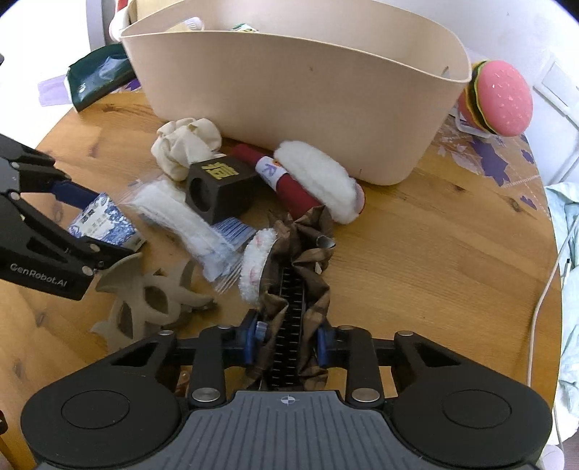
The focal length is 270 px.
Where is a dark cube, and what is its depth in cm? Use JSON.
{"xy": [218, 193], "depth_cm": 16.4}
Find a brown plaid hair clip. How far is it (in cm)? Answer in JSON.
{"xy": [295, 289], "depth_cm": 12.7}
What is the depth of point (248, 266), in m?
0.128
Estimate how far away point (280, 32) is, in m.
0.271
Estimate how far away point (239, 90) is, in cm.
16.7
